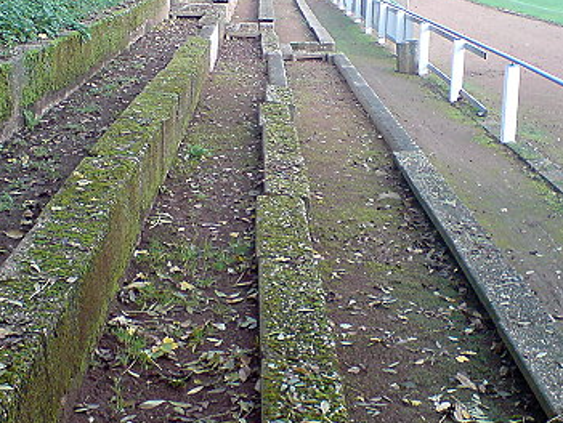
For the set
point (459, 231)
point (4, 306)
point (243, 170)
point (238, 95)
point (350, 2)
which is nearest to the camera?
point (4, 306)

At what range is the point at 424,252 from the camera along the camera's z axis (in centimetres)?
620

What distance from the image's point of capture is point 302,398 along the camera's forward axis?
371 cm

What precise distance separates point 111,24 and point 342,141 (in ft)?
11.6

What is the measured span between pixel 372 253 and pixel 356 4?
18199mm

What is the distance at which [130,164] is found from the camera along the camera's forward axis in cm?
558

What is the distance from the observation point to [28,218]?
5.36 meters

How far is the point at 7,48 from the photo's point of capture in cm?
781

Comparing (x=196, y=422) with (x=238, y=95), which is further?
(x=238, y=95)

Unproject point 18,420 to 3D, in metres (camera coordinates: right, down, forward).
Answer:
(-0.82, 0.65, 2.89)

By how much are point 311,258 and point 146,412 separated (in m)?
1.76

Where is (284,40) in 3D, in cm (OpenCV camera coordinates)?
(6, -339, 1837)

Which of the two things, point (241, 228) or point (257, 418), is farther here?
point (241, 228)

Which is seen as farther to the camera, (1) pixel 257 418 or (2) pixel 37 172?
(2) pixel 37 172

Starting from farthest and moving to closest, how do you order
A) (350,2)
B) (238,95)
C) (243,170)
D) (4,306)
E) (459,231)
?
(350,2) > (238,95) > (243,170) > (459,231) > (4,306)

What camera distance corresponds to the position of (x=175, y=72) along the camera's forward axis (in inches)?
367

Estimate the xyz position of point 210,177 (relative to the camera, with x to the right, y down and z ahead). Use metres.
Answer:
(-0.58, -0.28, 7.57)

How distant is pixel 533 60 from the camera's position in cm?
1673

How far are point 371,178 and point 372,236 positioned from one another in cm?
168

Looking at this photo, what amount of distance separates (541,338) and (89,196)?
2428 millimetres

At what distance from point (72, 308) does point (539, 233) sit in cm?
414

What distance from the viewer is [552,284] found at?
227 inches

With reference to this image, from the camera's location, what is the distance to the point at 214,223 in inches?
252
